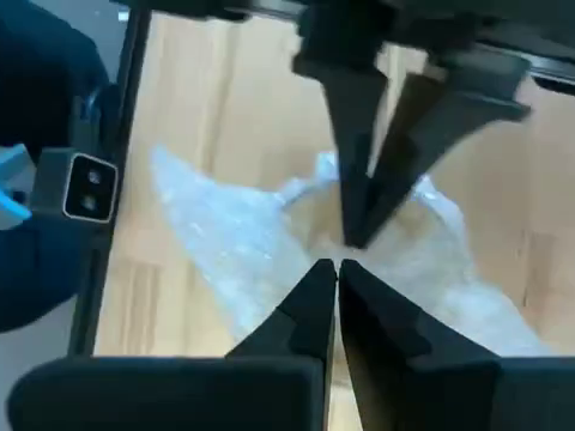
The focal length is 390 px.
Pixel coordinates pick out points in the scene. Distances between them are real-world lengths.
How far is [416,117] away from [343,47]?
0.03 meters

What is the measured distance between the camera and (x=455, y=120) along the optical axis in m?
0.10

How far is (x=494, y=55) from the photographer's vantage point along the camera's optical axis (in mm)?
92

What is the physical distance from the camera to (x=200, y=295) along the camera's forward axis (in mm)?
254

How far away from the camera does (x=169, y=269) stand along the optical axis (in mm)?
260

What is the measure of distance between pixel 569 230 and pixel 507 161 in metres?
0.05

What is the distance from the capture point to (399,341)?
0.06 m

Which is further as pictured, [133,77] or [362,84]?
[133,77]

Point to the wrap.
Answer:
(322, 244)

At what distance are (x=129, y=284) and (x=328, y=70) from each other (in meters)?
0.22

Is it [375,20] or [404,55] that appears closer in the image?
[375,20]

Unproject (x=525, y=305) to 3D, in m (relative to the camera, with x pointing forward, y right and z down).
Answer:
(0.214, 0.137, 0.052)

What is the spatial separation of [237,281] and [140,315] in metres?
0.07

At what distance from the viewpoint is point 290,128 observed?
0.26 meters

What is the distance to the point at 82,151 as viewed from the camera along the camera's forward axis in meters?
0.24

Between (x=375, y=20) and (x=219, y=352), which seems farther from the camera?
(x=219, y=352)

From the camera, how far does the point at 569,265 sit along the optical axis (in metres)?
0.21

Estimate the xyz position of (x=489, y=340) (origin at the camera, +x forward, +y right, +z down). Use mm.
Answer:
(211, 114, 71)
